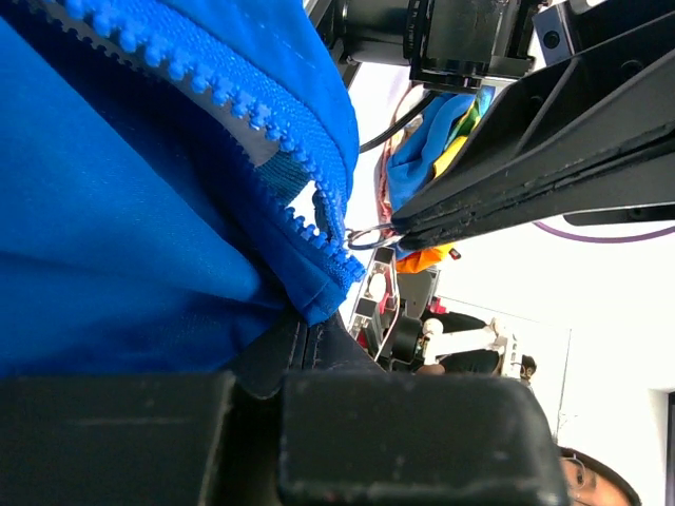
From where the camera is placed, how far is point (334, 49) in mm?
345

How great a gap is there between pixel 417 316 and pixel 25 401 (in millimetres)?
1084

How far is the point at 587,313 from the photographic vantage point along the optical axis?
2420 mm

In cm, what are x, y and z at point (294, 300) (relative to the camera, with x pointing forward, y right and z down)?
(11.3, -0.9, 1.2)

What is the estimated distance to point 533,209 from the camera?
11.0cm

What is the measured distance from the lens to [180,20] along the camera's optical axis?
0.074 meters

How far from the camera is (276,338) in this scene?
3.91 inches

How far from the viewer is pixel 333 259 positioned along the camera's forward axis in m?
0.111

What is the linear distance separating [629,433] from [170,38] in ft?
9.848

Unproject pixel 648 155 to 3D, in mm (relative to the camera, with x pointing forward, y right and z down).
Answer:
(101, 78, -25)

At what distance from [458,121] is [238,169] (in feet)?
1.882

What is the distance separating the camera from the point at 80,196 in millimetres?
85

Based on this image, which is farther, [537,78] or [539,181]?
[537,78]

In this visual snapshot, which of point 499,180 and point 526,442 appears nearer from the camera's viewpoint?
point 526,442

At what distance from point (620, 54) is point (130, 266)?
14.9 cm

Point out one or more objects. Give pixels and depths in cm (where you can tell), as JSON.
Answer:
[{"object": "metal pull ring", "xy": [365, 238]}, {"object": "zipper", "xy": [335, 253], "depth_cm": 11.1}]

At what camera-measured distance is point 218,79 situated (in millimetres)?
81

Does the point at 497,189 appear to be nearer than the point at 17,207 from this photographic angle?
No
